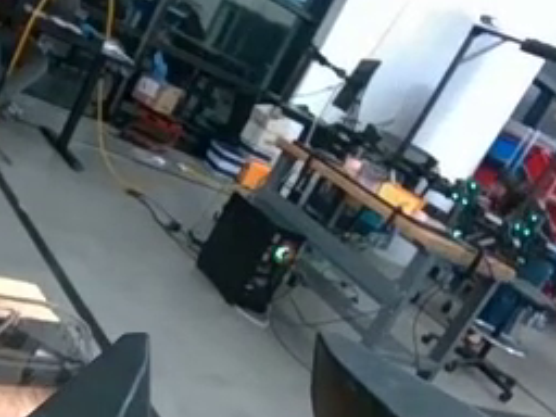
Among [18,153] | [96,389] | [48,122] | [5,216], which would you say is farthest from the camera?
[48,122]

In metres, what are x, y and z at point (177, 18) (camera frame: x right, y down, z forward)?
(-0.744, -1.375, 5.151)

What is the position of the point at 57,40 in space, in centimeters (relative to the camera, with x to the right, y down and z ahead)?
(-132.0, -100.7, 413.9)

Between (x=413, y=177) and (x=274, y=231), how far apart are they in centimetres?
78.3

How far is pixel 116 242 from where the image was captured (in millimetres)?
3662

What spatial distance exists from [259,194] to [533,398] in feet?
7.390

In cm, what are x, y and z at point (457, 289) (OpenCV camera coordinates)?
(90.8, 42.5, 378.2)

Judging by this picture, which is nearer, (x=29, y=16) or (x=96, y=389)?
(x=96, y=389)

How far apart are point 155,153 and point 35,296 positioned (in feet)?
15.987

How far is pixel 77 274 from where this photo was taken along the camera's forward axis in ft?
9.873

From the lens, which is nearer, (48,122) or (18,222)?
(18,222)

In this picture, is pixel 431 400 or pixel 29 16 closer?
pixel 431 400

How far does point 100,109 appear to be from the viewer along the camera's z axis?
5088 mm

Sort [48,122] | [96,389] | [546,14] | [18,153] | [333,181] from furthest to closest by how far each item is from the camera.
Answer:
1. [546,14]
2. [48,122]
3. [18,153]
4. [333,181]
5. [96,389]

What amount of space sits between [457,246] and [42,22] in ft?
8.376

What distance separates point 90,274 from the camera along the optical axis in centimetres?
309.6

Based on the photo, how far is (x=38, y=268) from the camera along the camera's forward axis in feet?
9.442

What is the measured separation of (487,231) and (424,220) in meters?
0.296

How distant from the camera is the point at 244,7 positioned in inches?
210.07

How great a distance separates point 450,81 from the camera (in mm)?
4398

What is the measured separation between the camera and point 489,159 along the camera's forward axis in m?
4.563

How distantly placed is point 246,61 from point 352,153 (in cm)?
186.8

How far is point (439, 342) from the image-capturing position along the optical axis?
3701 millimetres
